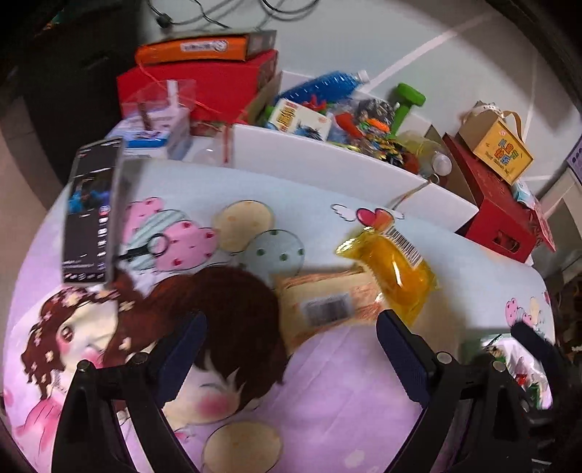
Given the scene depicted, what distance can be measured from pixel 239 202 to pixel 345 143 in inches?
10.28

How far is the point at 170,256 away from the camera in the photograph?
193 mm

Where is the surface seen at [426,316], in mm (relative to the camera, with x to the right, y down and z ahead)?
(153, 74, 209)

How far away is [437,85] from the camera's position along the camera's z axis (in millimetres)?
342

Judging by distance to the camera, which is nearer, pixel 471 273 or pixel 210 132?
pixel 471 273

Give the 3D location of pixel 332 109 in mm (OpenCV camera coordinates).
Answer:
(86, -286, 385)

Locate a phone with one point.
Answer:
(92, 214)

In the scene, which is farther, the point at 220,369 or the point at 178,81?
the point at 178,81

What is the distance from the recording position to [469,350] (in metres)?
0.19

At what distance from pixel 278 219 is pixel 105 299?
0.649 ft

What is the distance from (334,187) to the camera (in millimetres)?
302

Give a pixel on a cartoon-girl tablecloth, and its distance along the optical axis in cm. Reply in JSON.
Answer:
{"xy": [327, 393], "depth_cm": 15.9}

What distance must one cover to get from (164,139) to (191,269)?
228 mm

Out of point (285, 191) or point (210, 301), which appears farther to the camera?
point (285, 191)

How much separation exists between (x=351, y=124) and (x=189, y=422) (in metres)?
0.49

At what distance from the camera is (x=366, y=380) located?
0.17m

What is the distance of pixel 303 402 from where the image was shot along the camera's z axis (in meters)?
0.15

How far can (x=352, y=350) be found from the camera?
181mm

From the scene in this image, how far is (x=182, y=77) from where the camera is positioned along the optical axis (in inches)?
10.78
